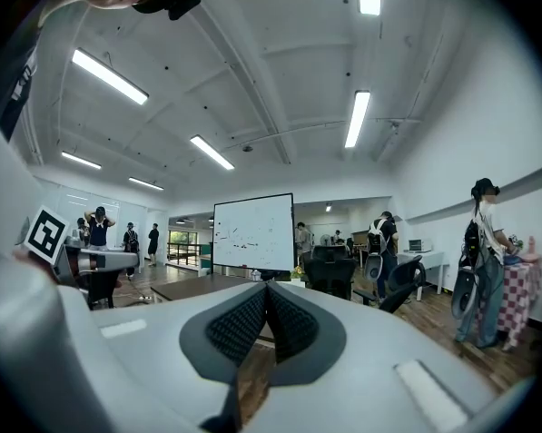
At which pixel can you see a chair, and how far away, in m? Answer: [332, 272], 1.3 m
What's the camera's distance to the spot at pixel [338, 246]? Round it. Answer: The depth is 1.2 m.
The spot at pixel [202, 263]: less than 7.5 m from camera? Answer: Yes.
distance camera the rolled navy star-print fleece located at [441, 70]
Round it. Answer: I don't see any rolled navy star-print fleece in this image.
